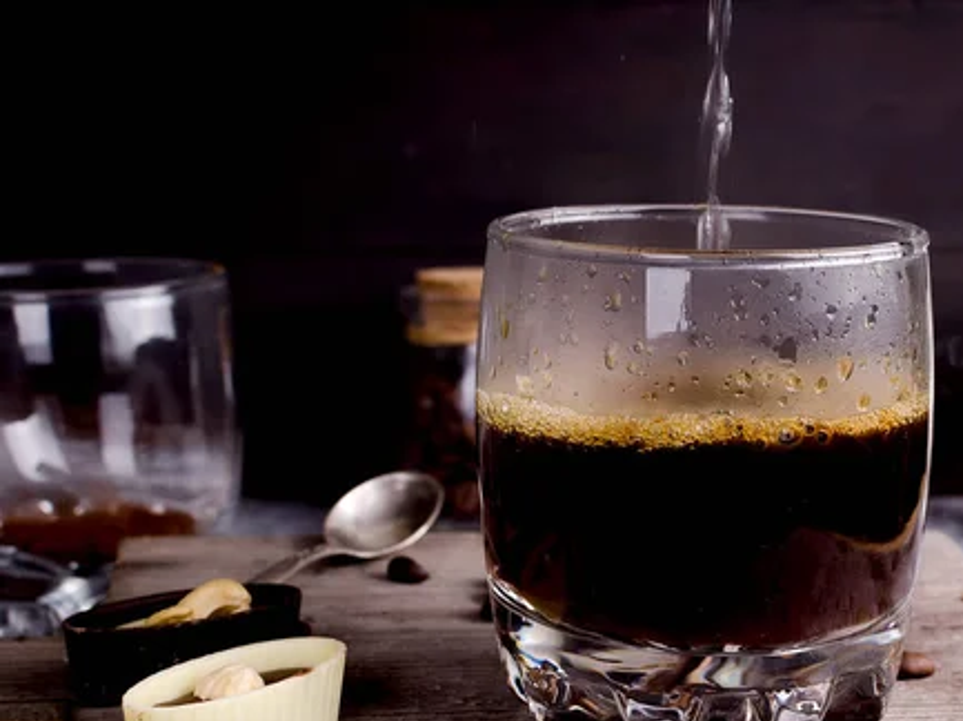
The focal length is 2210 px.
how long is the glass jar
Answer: 0.064 metres
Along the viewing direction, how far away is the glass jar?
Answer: 0.567 metres
